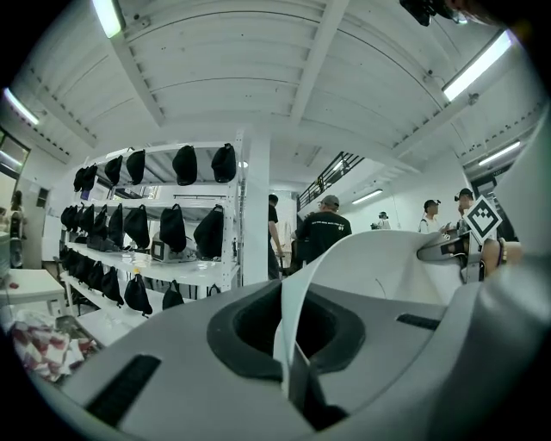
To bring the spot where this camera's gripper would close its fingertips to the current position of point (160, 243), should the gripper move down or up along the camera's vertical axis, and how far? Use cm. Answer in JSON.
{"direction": "down", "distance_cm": 14.3}

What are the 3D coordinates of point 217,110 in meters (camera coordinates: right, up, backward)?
(-0.780, 1.409, -1.318)

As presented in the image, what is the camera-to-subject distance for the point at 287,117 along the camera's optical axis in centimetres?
147.4

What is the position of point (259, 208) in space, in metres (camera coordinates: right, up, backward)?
(-0.164, 0.091, -1.190)

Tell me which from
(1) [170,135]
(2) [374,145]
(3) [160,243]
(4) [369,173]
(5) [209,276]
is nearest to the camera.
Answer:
(5) [209,276]

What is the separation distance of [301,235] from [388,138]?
7.319ft

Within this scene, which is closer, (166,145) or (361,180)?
(166,145)

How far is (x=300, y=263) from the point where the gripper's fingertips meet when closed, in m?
2.149

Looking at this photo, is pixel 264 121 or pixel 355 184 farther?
pixel 355 184

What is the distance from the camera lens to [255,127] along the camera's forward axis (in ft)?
4.514

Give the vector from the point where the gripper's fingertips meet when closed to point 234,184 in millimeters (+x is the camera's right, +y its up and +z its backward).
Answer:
(-256, 251, -613)

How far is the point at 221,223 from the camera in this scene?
64.1 cm

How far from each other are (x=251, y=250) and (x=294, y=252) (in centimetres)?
118.1

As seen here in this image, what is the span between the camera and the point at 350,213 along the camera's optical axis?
15.079ft

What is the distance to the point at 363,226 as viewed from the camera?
3935 millimetres

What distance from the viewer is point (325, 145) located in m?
1.661

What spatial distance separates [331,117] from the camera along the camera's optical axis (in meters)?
1.434

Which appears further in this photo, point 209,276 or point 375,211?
point 375,211

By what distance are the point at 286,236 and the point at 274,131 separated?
2.694 meters

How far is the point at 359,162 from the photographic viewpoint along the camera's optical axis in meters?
2.697

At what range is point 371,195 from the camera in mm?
3053

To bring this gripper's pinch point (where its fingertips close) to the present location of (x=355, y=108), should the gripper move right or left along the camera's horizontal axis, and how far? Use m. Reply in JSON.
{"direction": "right", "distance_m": 0.997}

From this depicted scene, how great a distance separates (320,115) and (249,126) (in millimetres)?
957

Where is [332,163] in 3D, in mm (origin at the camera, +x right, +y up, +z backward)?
(1908, 1914, -4092)

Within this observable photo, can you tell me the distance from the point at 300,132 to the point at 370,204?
3536 millimetres

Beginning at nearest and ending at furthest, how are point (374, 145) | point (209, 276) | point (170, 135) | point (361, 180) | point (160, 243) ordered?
point (209, 276), point (160, 243), point (170, 135), point (374, 145), point (361, 180)

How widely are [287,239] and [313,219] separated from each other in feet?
8.068
